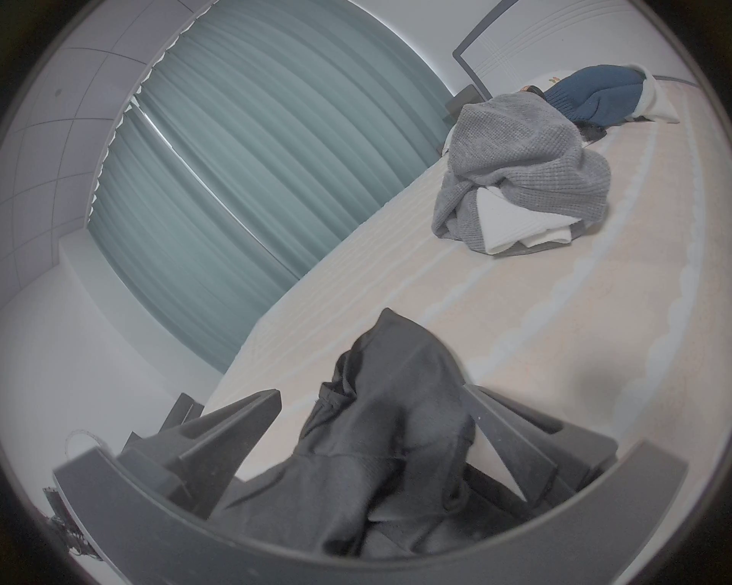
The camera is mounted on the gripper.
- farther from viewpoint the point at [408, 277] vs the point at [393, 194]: The point at [393, 194]
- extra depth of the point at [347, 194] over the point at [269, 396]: 1125 millimeters
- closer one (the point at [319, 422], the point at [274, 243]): The point at [319, 422]
